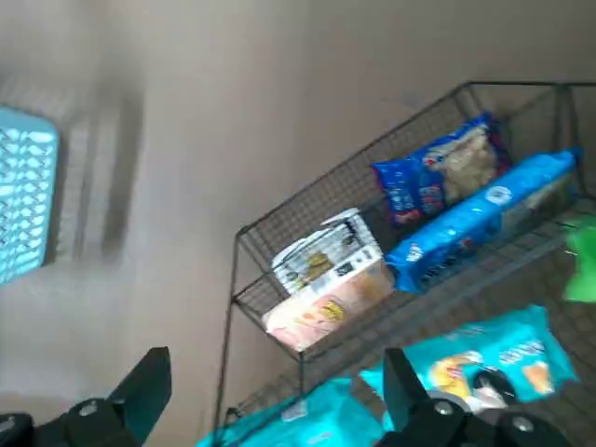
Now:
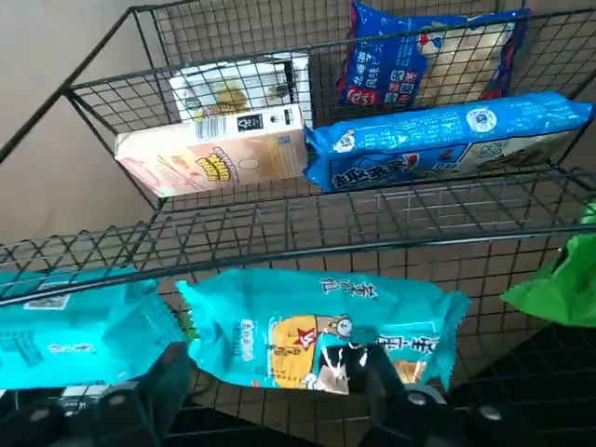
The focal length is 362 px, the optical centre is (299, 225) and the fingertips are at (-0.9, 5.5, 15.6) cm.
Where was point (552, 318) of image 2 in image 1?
out of view
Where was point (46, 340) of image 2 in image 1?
[305, 436]
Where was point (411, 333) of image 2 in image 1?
[520, 344]
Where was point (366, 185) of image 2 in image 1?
[445, 275]
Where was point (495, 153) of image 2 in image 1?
[524, 209]
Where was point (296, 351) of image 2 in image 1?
[453, 383]
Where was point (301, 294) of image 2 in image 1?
[436, 350]
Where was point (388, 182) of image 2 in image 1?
[461, 265]
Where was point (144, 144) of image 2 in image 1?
[283, 314]
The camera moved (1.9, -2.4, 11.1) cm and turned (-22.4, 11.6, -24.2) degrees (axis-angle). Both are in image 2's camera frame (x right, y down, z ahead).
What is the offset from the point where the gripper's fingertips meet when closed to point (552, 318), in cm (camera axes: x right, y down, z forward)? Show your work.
Same point in image 1: out of view, so can't triangulate
Depth by eye ≈ 14.9 cm
Right of the camera ≈ 10.6 cm
Down from the camera ≈ 3.9 cm
From the fingertips = (right, down, depth) - fingertips = (10.6, 3.9, 14.9) - (-0.9, 5.5, 15.6) = (11.5, -1.6, -0.7) cm
If I closed now, would that point be between the fingertips? no
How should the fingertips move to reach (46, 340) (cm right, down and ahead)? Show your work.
Same point in image 1: (305, 436)
Lens distortion: small
Without the rotation = (305, 436) rotated by (22.4, -11.6, 24.2) degrees = (184, 254)
Parallax in x = 184 - 46 = 138 px
Pixels from centre = 184 - 299 = -115 px
Depth = (focal length × move right - pixels from centre × move ahead) / parallax = (362 × 1.9 - (-115) × 11.1) / 138 = (687.8 - (-1276.5)) / 138 = 1964.3 / 138 = 14.2 cm
Right of the camera = (x - centre x) × depth / focal length = (46 - 299) × 14.2 / 362 = -9.9 cm
Down from the camera = (y - centre y) × depth / focal length = (340 - 225) × 14.2 / 362 = 4.5 cm
From the fingertips = (right, down, depth) - fingertips = (-9.9, 4.5, 14.2) - (-0.9, 5.5, 15.6) = (-9.0, -1.0, -1.4) cm
If I closed now, would that point be between the fingertips? no
